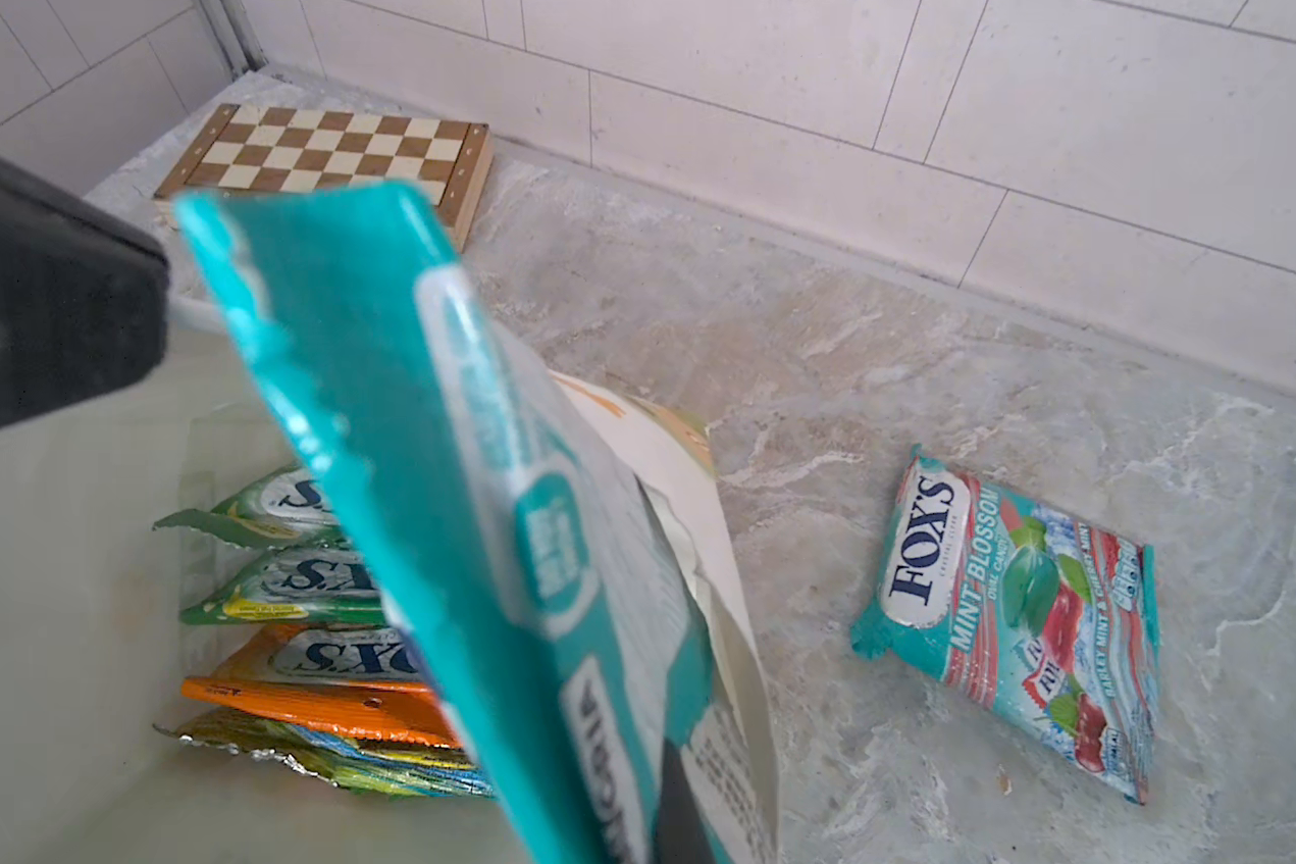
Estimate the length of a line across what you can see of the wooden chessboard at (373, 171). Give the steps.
Actual span ≈ 24.9 cm
Edges: (192, 142), (481, 189)
Apparent span = √((481 - 192)² + (189 - 142)²) = 293 px
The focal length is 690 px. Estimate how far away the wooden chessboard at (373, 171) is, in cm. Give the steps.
Depth = focal length · actual span / apparent span = 690 · 24.9 / 293 = 58.6 cm
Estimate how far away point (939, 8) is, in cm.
43.0
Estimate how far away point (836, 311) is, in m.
0.514
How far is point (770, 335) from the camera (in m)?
0.501
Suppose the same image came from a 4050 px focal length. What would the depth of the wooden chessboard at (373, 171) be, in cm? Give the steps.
Depth = focal length · actual span / apparent span = 4050 · 24.9 / 293 = 344.2 cm
